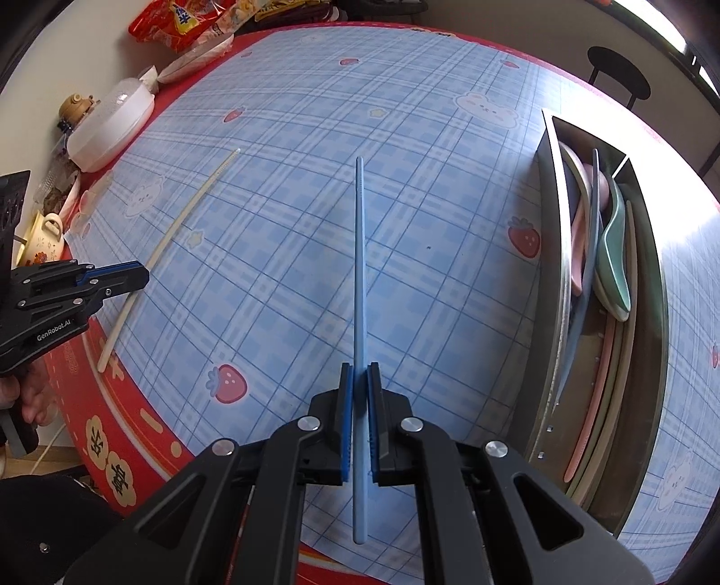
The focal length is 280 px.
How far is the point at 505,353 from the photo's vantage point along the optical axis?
13.5 cm

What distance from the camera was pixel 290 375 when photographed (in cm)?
14.8

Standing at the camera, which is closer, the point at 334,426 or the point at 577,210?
the point at 334,426

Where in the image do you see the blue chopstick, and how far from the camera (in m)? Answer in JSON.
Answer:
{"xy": [358, 261], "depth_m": 0.146}

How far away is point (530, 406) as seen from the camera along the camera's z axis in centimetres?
10.1

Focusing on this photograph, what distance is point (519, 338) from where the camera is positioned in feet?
0.446

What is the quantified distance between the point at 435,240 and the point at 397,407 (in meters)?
0.106

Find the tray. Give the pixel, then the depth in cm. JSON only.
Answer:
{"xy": [546, 251], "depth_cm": 13.7}

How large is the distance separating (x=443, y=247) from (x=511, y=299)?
51mm

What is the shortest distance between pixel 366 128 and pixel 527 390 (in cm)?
22.5

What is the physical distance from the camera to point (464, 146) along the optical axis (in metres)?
0.185

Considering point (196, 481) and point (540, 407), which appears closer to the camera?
point (196, 481)

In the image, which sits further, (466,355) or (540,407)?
(466,355)

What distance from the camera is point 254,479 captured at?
0.065 metres

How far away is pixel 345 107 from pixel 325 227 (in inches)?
5.70

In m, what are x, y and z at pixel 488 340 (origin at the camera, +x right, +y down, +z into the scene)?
(0.072, 0.022, 0.139)

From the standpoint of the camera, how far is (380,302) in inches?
6.06

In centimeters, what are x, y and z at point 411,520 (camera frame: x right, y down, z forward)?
(2.9, 11.9, 11.2)

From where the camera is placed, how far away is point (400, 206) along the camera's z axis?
17.3 cm
